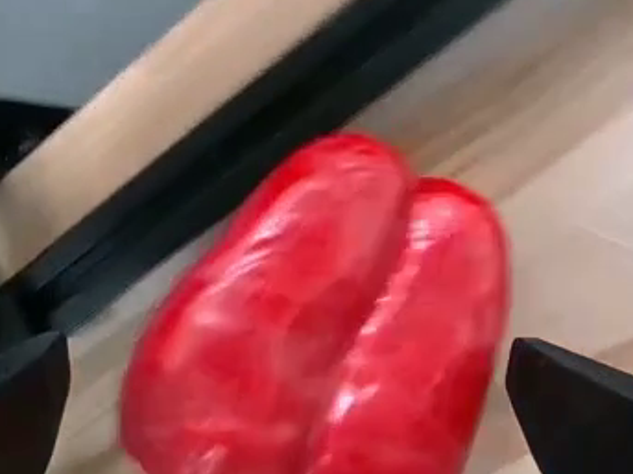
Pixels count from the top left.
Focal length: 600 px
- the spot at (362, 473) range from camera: 114 mm.
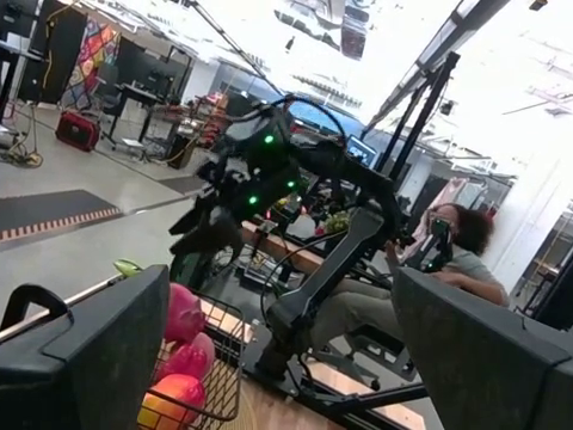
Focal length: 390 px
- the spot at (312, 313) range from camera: 717 mm.
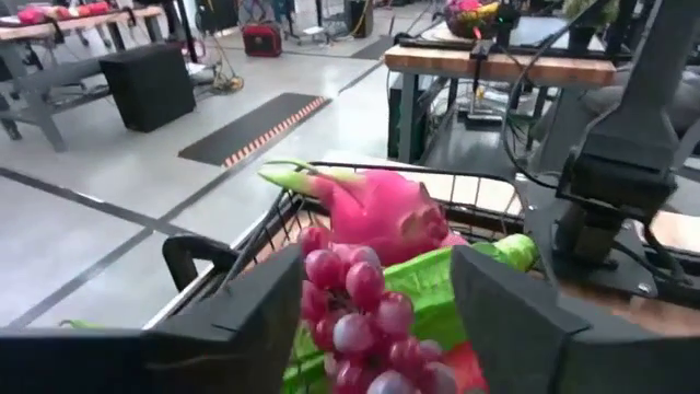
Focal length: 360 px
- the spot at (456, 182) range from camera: 547 mm.
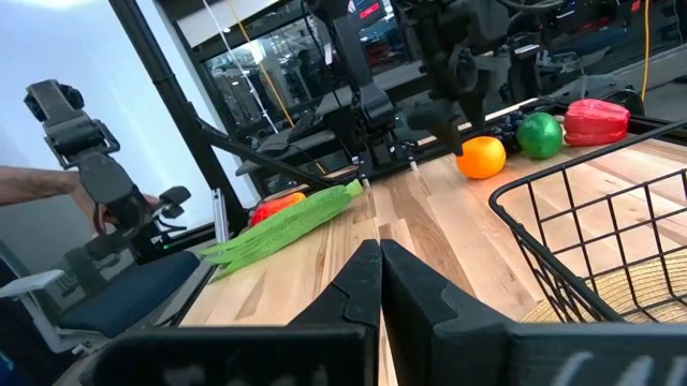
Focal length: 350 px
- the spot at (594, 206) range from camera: 400 mm.
